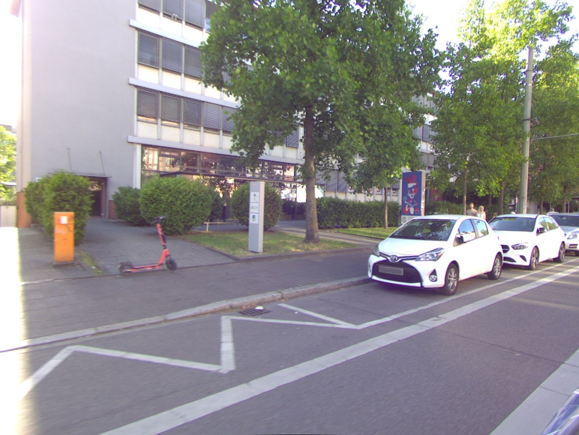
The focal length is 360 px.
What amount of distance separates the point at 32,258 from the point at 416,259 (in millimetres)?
9262

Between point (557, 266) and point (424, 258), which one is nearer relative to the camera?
point (424, 258)

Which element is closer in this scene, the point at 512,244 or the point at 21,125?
the point at 512,244

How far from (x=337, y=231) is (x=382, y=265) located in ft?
36.6

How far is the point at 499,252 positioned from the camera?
8590 mm

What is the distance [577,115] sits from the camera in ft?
62.6

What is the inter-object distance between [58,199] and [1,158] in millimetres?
43637

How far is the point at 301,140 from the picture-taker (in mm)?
12712

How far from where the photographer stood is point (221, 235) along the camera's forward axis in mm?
14612

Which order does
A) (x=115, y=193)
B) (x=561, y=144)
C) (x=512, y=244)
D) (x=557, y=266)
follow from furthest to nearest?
(x=561, y=144), (x=115, y=193), (x=557, y=266), (x=512, y=244)

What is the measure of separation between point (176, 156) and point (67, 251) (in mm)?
14725

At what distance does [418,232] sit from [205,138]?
2003 cm

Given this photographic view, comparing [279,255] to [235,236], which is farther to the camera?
[235,236]

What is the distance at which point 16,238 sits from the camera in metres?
12.9

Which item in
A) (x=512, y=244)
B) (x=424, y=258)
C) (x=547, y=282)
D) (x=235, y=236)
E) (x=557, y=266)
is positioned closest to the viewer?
(x=424, y=258)

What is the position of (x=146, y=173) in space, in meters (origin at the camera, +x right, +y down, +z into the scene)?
(-9.53, -2.85, 24.06)

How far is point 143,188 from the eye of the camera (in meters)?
13.3

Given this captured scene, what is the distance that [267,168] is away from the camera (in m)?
28.3

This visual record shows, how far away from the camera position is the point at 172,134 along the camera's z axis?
76.7 feet

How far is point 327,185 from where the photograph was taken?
32.2m

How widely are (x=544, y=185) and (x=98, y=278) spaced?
3214 centimetres

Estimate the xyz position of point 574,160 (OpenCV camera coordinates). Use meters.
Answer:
(20.72, -4.00, 25.58)

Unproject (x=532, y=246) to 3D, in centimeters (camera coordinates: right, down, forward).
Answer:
(673, 78, 981)
